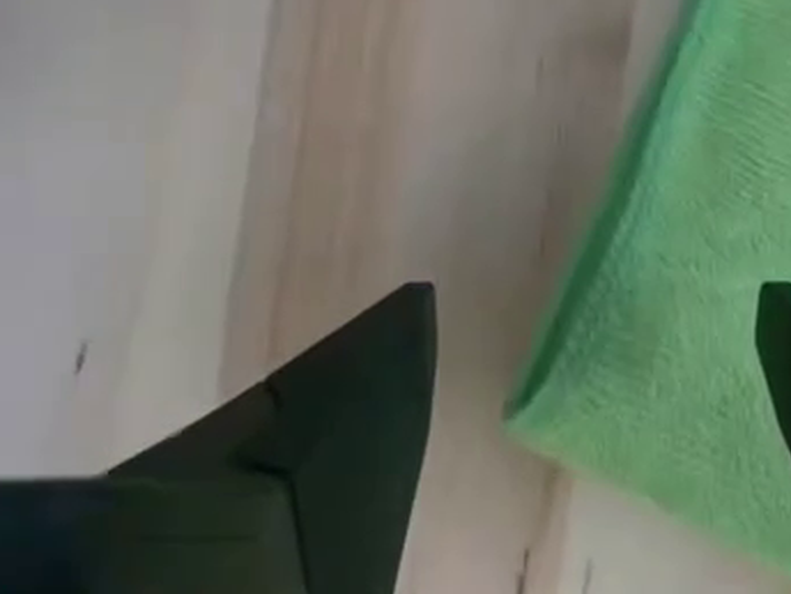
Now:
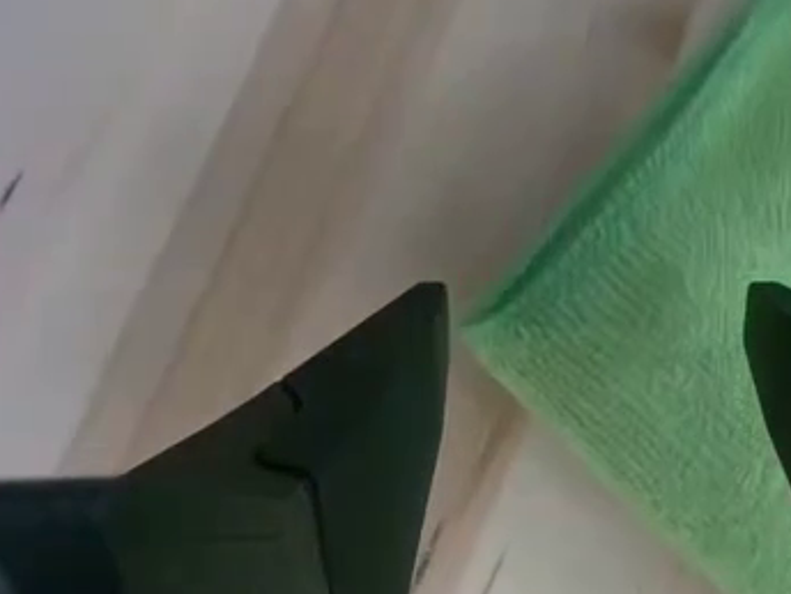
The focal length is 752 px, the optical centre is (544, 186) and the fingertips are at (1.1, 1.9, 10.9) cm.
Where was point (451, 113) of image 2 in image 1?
[432, 191]
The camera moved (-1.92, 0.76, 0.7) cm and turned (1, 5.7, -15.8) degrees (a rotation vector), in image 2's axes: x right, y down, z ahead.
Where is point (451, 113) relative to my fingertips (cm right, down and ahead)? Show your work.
Match in image 1: (432, 191)
Lens distortion: small
Without the rotation = (432, 191) rotated by (-1, -5.7, 15.8) degrees = (356, 163)
Parallax in x = 356 - 451 = -95 px
Pixels from centre = 356 - 544 = -188 px
Depth = (focal length · move right - pixels from centre · move ahead) / parallax = (752 · (-1.92) - (-188) · 0.7) / (-95) = (-1443.84 - (-131.6)) / (-95) = -1312.24 / (-95) = 13.8 cm
Right of the camera = (x - centre x) · depth / focal length = (451 - 544) · 13.8 / 752 = -1.7 cm
Down from the camera = (y - centre y) · depth / focal length = (113 - 186) · 13.8 / 752 = -1.3 cm
Offset = (right, down, depth) - fingertips = (-1.7, -1.3, 13.8) - (1.1, 1.9, 10.9) = (-2.8, -3.2, 2.9) cm
If I closed now, would that point be between the fingertips? no
